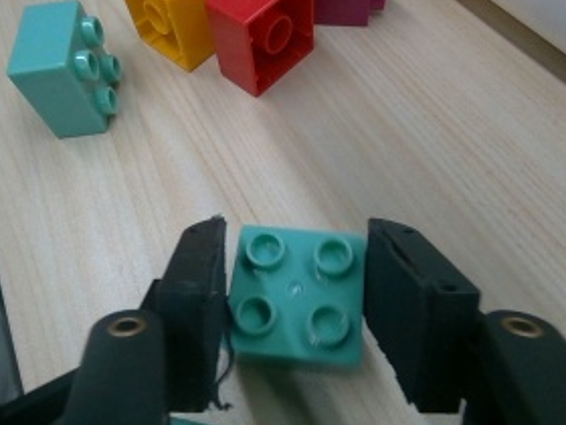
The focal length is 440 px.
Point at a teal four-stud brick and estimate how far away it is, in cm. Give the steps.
Location: (298, 296)
Edges: (232, 290), (363, 302)
Size in the image = √((363 - 232)² + (302 - 290)²) = 132 px
Real size ≈ 2.8 cm
Depth = focal length × real size / size in the image = 440 × 2.8 / 132 = 9.3 cm
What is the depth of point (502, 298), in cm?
11.6
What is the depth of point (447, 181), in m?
0.134
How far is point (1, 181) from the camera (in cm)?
15.3
